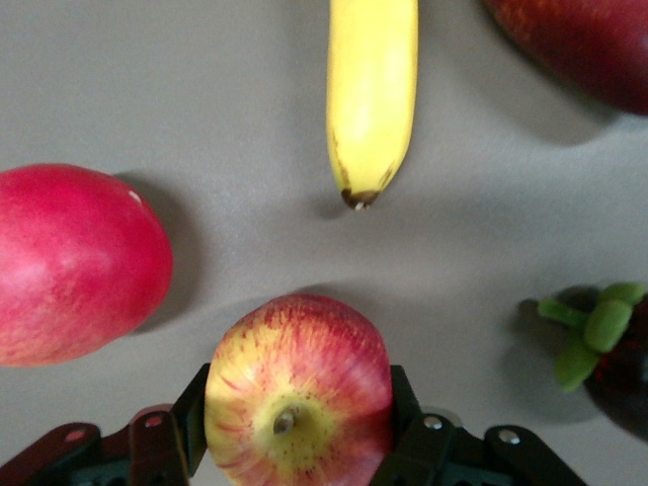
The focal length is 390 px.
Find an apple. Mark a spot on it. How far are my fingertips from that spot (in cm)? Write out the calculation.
Where the fingertips would meet: at (302, 395), depth ≈ 16.4 cm
Apple: at (298, 390), depth ≈ 12.2 cm
Ahead = object depth - fingertip depth = 12.2 - 16.4 = -4.2 cm
Right of the fingertips ≈ 0.1 cm
Down from the fingertips ≈ -1.8 cm
Total distance = √(ahead² + right² + down²) = √((-4.2)² + 0.1² + (-1.8)²) = 4.6 cm
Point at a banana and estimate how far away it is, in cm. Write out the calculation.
Pixel: (372, 68)
Edge pixels: (326, 102), (413, 105)
Span in pixels = √((413 - 326)² + (105 - 102)²) = 87 px
Actual span ≈ 3.4 cm
Distance from the camera = focal length × actual span / span in pixels = 390 × 3.4 / 87 = 15.2 cm
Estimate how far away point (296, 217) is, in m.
0.19
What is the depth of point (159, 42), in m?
0.18
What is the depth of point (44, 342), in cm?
12.7
